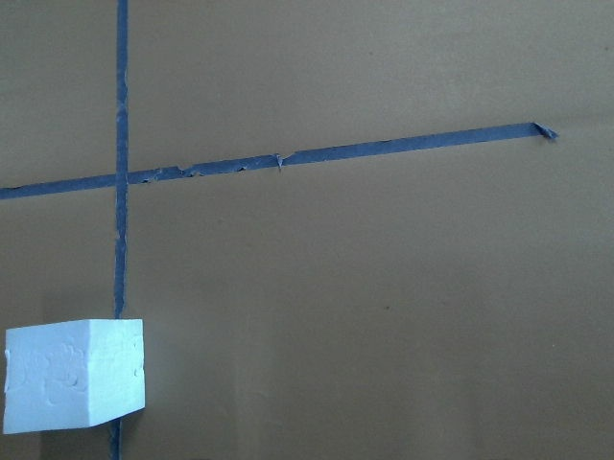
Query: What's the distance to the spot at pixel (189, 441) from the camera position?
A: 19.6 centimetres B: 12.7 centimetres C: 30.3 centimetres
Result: C
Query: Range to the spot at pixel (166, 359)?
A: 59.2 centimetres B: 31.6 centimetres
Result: B
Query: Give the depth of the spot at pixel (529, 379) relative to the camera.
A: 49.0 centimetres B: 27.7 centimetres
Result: B
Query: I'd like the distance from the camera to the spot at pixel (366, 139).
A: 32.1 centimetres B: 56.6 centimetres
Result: A
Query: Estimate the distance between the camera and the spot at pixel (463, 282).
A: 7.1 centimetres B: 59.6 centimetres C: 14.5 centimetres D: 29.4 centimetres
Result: D
